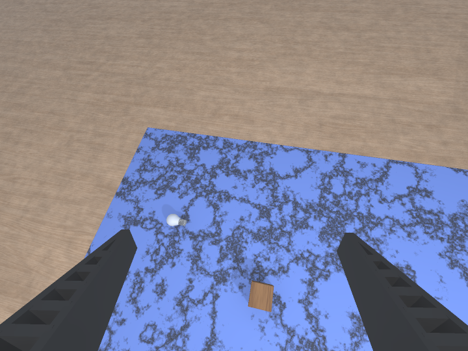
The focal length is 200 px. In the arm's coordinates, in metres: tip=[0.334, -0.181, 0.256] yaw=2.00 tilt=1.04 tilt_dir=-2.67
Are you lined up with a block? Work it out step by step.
Block: at (260, 296)
Going straight down, the gripper lands at: (247, 263)
Error right in the picture ≈ 0.020 m
Error up in the picture ≈ -0.047 m
Picture right, in the arm's axes = (cos(yaw), sin(yaw)) = (cos(2.00), sin(2.00)) = (-0.416, 0.909)
Picture up, in the arm's axes = (-sin(yaw), cos(yaw)) = (-0.909, -0.416)
Move = error right × picture right + error up × picture up = 0.020 × (-0.416, 0.909) + (-0.047) × (-0.909, -0.416) = (0.034, 0.038) m
New position = tip + move = (0.334, -0.181) + (0.034, 0.038) = (0.368, -0.143) m
Distance to move = √(0.034² + 0.038²) = 0.051 m
Lined up (within 0.02 m)? 0.051 ≥ 0.02, so no
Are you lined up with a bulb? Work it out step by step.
Bulb: at (175, 220)
Going straight down, the gripper lands at: (247, 263)
Error right in the picture ≈ -0.134 m
Error up in the picture ≈ 0.071 m
Picture right, in the arm's axes = (cos(yaw), sin(yaw)) = (cos(2.00), sin(2.00)) = (-0.416, 0.909)
Picture up, in the arm's axes = (-sin(yaw), cos(yaw)) = (-0.909, -0.416)
Move = error right × picture right + error up × picture up = -0.134 × (-0.416, 0.909) + 0.071 × (-0.909, -0.416) = (-0.009, -0.151) m
New position = tip + move = (0.334, -0.181) + (-0.009, -0.151) = (0.325, -0.332) m
Distance to move = √((-0.009)² + (-0.151)²) = 0.151 m
Lined up (within 0.02 m)? 0.151 ≥ 0.02, so no
